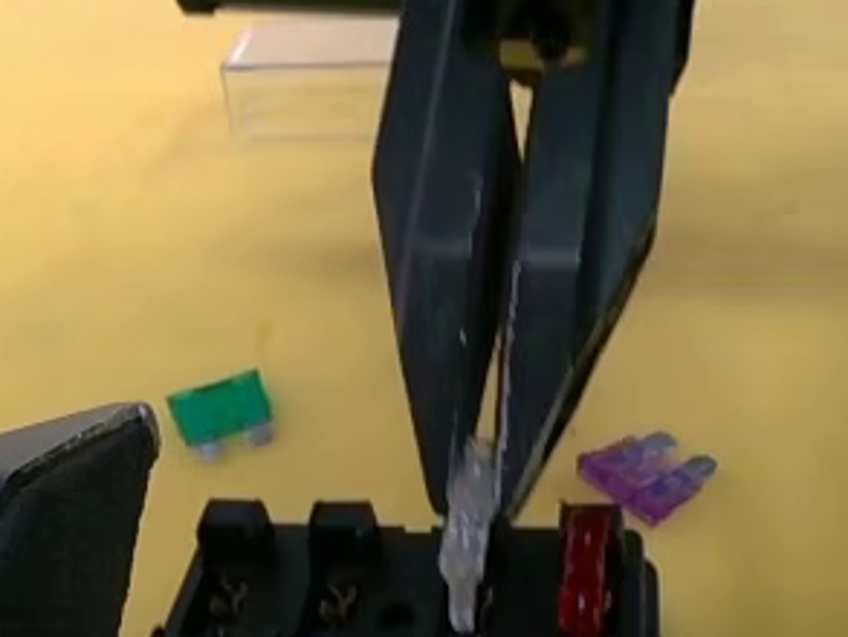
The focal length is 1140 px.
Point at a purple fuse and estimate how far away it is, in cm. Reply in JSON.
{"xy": [643, 479], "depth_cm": 18.9}
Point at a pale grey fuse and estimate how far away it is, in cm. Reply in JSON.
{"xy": [467, 516], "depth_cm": 12.9}
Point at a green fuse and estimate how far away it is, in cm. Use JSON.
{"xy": [221, 415], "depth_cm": 21.6}
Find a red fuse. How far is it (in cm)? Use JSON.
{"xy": [588, 574], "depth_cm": 13.2}
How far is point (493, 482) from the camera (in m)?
0.128
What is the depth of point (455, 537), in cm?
12.9
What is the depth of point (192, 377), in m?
0.231
